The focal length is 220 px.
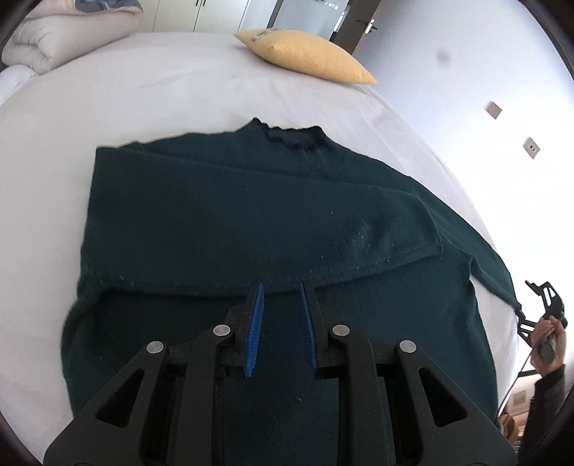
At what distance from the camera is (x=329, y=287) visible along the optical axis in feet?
0.572

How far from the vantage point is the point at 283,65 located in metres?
0.504

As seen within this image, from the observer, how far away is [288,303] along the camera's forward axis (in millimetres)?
157

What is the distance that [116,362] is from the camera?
0.304 ft

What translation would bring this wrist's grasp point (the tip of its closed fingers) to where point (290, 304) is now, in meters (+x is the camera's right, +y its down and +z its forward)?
(0.006, 0.018, 0.027)

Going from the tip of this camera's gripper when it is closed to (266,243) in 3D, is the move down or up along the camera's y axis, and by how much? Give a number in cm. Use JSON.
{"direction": "up", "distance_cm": 2.6}

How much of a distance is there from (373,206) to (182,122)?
0.887 ft

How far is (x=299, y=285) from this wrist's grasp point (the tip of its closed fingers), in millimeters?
40

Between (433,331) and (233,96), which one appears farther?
(233,96)

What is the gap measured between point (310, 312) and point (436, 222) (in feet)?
1.012

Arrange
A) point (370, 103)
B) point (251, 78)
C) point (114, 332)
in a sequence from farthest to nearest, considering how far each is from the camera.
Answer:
1. point (370, 103)
2. point (251, 78)
3. point (114, 332)

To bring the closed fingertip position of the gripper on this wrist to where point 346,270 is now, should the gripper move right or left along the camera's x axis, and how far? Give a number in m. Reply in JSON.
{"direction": "right", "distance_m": 0.057}

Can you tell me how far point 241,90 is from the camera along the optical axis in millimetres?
358

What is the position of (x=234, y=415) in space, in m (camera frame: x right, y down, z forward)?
(-0.030, 0.115, 0.101)

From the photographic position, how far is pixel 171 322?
4.90 inches

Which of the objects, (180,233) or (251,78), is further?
(251,78)

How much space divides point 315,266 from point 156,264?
12.6cm

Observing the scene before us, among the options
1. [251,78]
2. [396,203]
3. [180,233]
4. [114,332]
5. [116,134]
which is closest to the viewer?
[114,332]

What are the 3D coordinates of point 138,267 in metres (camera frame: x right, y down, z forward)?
(-0.103, 0.026, 0.135)

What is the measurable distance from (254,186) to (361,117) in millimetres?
427

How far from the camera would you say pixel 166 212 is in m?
0.167

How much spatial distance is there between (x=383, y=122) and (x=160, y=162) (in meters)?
0.572

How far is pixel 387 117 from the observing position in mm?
580

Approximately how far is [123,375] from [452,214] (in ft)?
1.611

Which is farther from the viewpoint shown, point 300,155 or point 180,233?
point 300,155

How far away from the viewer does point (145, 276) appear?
0.133 metres

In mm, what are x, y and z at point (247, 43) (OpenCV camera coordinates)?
(-118, -638, 542)
